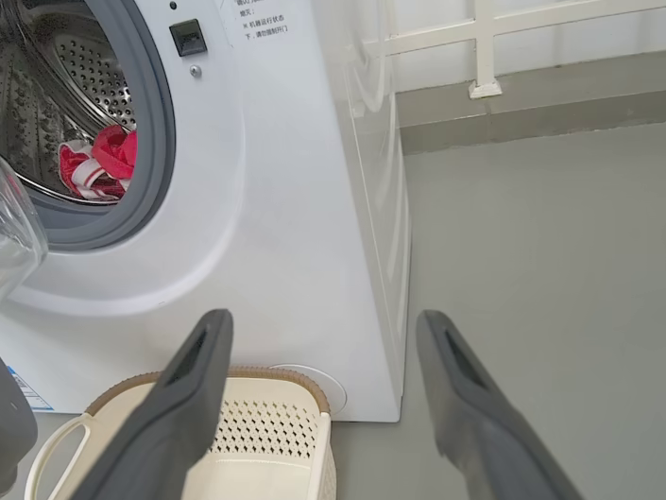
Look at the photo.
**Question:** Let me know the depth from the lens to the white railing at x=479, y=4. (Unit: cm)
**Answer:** 104.5

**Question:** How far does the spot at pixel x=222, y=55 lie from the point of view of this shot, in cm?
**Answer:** 32.8

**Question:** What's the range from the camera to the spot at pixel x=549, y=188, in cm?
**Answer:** 90.4

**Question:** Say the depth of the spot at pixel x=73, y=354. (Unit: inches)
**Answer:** 22.5

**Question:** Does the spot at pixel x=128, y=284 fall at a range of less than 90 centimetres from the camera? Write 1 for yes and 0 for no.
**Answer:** 1

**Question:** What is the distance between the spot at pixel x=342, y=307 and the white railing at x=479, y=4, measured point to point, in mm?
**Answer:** 908

